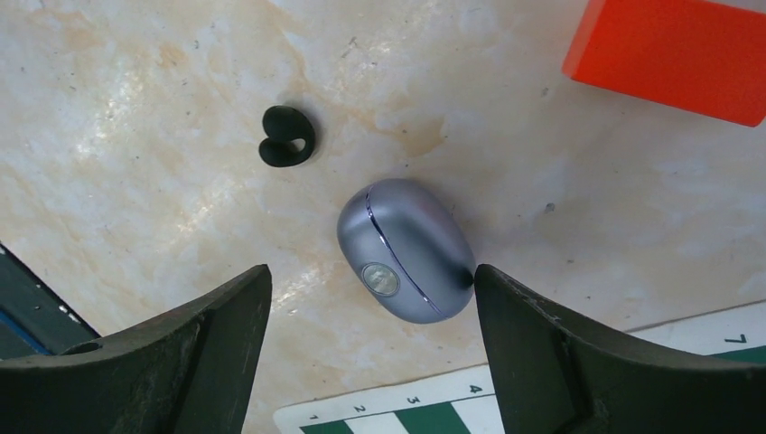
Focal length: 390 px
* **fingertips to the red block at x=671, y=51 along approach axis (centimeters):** 1.7
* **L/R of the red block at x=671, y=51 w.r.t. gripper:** right
